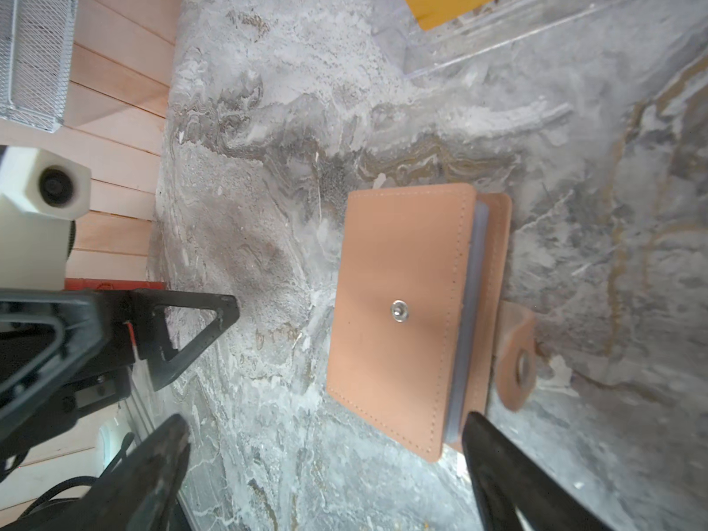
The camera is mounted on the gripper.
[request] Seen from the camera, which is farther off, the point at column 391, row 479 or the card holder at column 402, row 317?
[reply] The point at column 391, row 479.
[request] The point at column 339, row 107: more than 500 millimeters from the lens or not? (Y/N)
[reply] N.
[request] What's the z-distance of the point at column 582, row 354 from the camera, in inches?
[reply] 4.5 inches.
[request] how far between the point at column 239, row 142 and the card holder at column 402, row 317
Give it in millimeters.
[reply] 255 millimeters.
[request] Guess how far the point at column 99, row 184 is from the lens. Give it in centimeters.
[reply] 47.8 centimeters.
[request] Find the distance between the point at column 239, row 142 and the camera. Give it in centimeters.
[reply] 29.5 centimeters.
